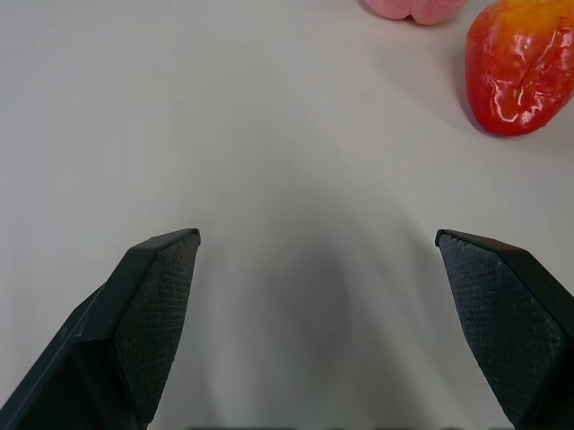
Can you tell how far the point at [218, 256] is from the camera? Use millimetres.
124 mm.
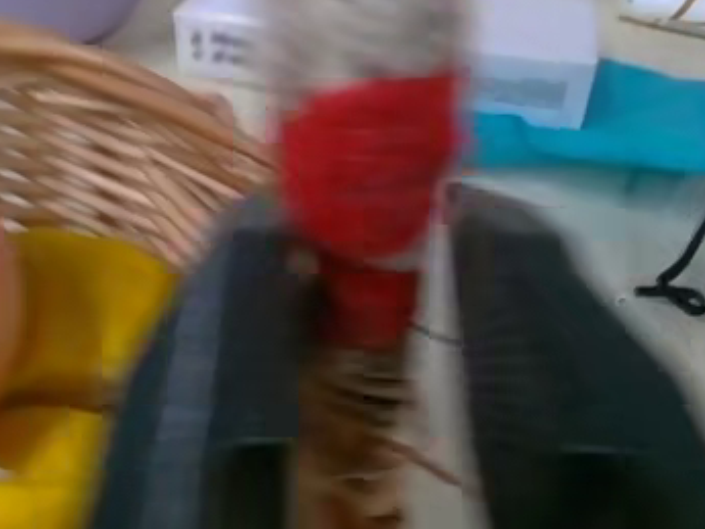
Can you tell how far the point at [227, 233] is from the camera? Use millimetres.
81 mm.
